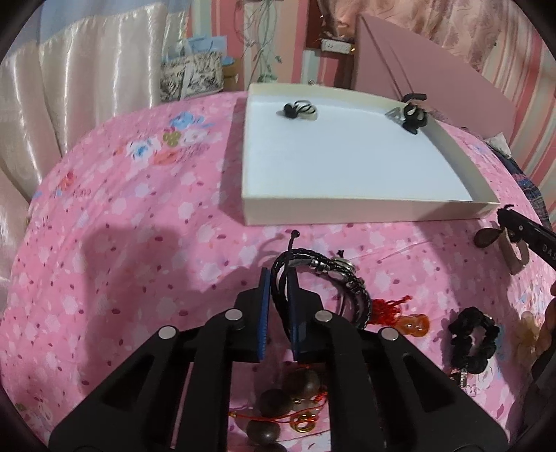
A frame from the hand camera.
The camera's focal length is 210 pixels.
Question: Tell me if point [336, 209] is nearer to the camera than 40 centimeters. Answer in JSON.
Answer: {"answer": true}

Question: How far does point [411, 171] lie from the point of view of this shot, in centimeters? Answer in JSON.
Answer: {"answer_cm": 22.8}

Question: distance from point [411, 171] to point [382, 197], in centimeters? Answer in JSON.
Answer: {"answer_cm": 12.6}

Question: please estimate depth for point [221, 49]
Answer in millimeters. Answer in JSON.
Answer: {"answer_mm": 713}

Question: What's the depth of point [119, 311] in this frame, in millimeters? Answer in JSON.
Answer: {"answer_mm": 112}

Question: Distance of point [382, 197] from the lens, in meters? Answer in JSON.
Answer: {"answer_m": 0.150}

